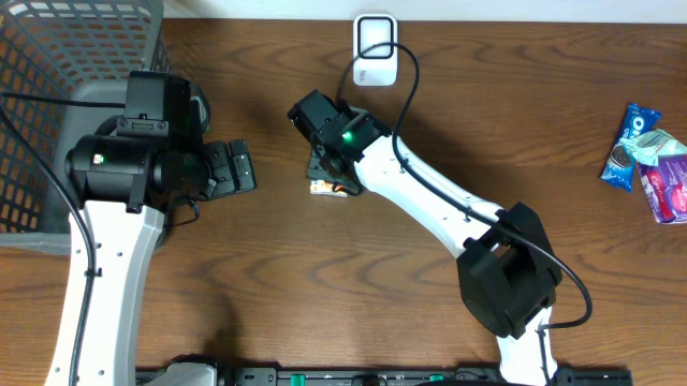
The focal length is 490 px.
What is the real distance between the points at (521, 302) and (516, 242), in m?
0.068
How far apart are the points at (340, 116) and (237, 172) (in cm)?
15.8
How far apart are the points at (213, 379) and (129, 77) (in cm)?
41.8
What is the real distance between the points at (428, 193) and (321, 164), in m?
0.284
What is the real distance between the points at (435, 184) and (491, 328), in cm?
16.9
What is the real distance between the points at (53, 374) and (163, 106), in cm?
25.1
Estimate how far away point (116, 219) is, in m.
0.405
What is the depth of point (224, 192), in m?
0.593
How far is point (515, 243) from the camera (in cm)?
54.1
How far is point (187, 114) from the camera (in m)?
0.515
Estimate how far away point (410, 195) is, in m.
0.537
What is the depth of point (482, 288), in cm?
47.3
